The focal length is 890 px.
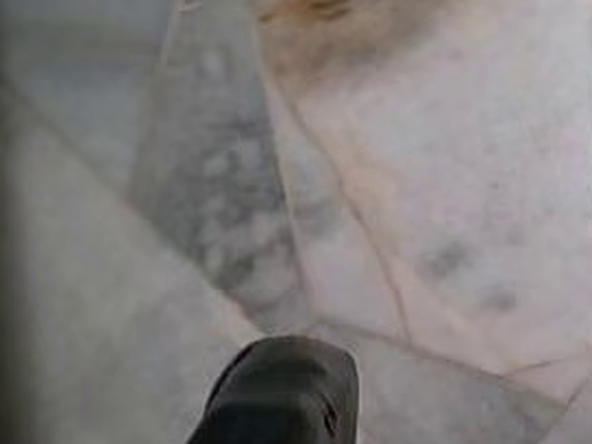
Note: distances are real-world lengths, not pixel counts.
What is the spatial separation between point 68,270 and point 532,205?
1.192ft

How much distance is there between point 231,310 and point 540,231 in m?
0.24

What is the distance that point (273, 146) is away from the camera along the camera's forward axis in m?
0.68

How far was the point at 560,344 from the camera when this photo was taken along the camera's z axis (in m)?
0.60

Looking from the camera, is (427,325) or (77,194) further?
(77,194)

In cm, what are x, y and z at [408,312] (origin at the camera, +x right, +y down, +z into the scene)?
(8.1, 6.6, 63.8)

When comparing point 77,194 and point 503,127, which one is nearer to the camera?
point 503,127

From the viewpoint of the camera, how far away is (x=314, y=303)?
0.66 m

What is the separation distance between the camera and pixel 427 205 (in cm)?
63.9

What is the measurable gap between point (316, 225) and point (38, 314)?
239 millimetres

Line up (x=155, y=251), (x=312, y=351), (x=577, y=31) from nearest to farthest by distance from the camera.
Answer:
(x=312, y=351) < (x=577, y=31) < (x=155, y=251)

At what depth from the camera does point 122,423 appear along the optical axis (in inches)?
27.94

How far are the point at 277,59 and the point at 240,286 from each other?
0.17 m

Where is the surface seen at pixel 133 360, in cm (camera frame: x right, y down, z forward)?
(-12.3, 10.8, 70.9)

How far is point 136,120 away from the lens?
71.6 cm

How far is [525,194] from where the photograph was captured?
0.62 meters

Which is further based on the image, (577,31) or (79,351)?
(79,351)

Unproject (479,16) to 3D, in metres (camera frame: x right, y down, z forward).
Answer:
(0.131, -0.146, 0.635)

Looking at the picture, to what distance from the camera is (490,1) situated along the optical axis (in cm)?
63.3

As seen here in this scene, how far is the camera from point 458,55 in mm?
639

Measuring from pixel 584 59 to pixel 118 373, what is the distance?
422mm

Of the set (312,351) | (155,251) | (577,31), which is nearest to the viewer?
(312,351)

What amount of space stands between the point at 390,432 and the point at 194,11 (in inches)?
13.62
